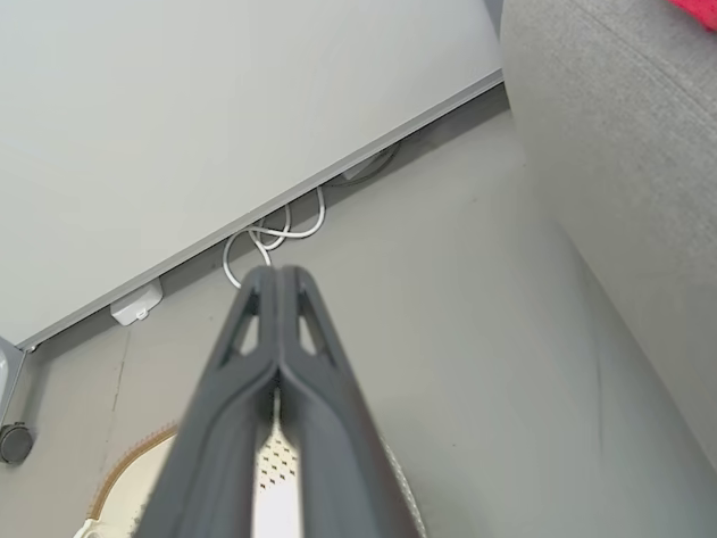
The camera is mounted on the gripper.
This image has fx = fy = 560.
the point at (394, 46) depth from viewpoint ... 70.9 cm
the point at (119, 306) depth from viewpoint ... 91.2 cm
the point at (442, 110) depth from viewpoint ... 78.7 cm
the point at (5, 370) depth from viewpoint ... 87.0 cm
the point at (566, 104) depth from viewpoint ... 35.1 cm
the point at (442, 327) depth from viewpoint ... 65.3 cm
